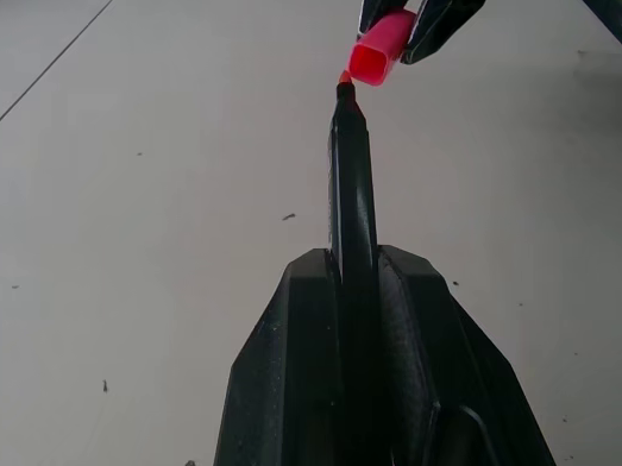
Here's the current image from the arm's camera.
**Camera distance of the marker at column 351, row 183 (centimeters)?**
The camera is 9.6 centimeters from the marker at column 351, row 183.

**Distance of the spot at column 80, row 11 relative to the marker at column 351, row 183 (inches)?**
They're about 14.2 inches apart.

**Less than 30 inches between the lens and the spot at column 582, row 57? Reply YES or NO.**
YES.

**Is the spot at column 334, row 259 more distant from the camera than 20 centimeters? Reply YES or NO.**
NO.

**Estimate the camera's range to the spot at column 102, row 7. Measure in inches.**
It's about 14.4 inches away.

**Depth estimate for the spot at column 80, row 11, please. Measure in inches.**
The spot at column 80, row 11 sits about 14.1 inches away.

